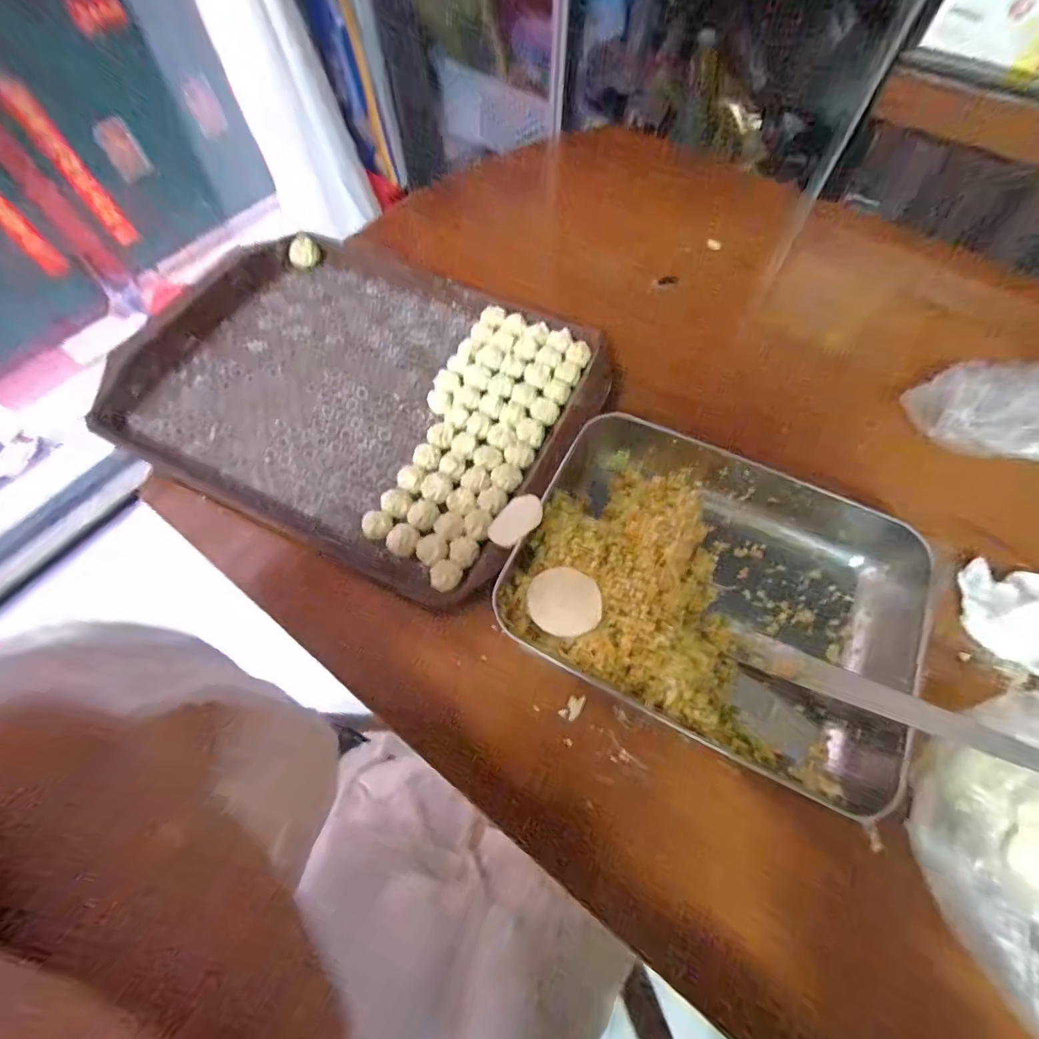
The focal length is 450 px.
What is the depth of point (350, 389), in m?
0.389
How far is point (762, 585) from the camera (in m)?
0.294
